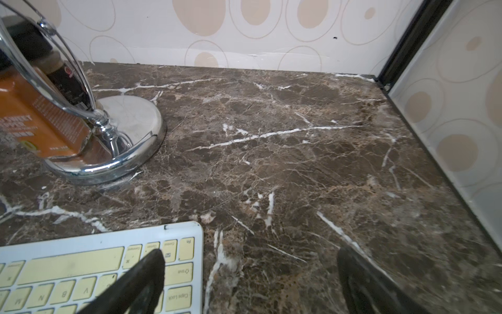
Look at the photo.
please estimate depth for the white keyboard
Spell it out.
Fifteen centimetres.
